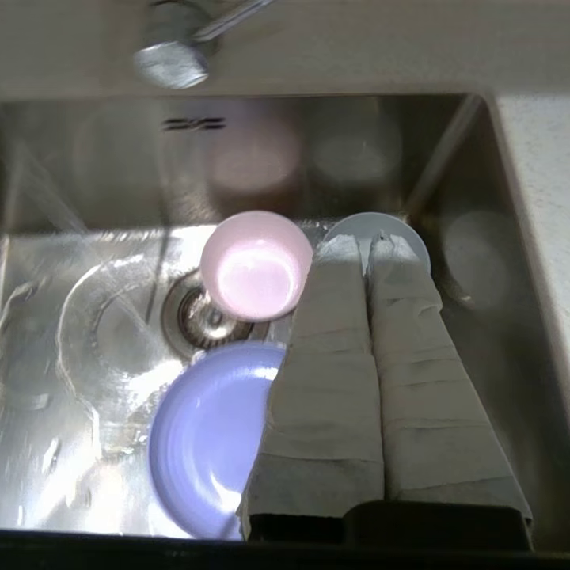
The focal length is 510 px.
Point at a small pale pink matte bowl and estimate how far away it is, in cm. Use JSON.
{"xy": [259, 252], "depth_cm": 58.5}
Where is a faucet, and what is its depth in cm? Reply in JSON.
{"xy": [181, 28], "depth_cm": 34.6}
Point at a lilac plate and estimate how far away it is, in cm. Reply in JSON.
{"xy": [210, 416], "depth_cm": 51.6}
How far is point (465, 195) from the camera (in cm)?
48.7
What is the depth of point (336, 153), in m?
0.498
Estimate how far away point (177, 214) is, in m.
0.568
